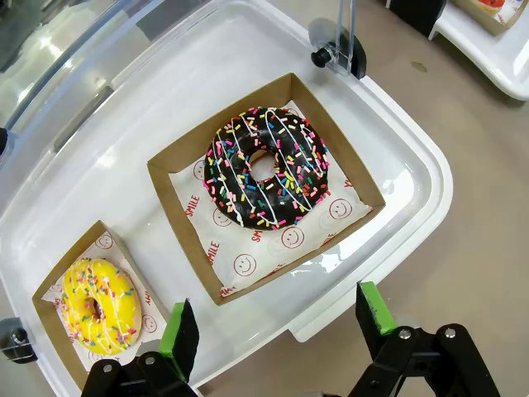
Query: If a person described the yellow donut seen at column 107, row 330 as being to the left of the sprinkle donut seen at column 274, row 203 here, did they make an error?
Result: no
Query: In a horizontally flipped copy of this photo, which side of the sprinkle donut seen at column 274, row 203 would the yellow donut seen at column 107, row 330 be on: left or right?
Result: right
